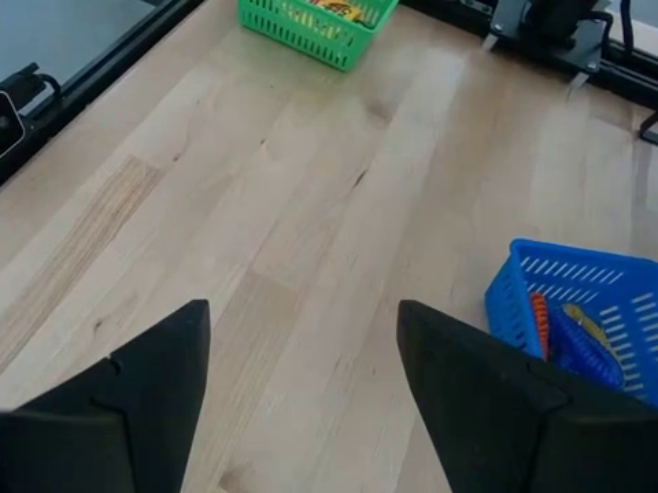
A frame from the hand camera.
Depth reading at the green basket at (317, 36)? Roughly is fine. 17 in.
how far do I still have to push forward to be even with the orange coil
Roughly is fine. 6 in.
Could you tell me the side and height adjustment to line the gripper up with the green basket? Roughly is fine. Right 1 in, up 4 in.
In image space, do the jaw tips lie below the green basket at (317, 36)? Yes.
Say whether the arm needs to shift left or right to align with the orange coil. Right.
